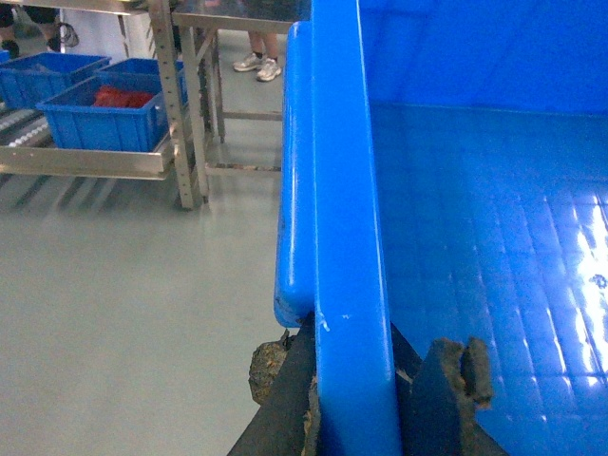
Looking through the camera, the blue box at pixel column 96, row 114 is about 122.3 cm away.
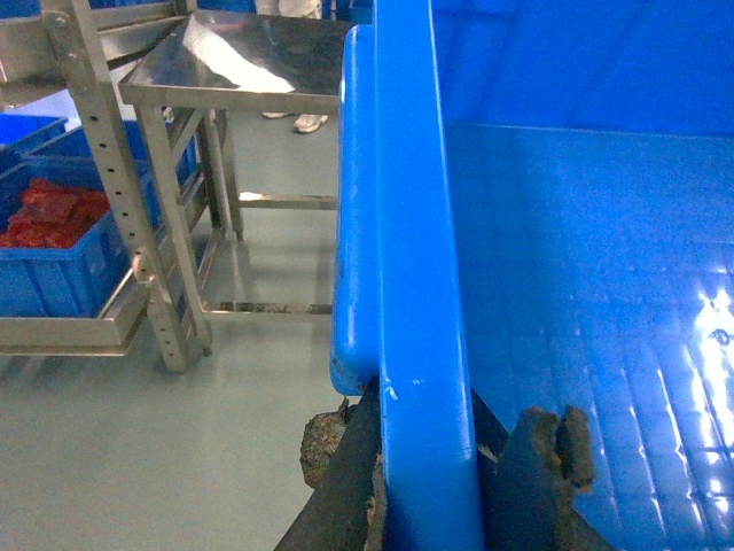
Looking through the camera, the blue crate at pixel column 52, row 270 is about 87.1 cm away.
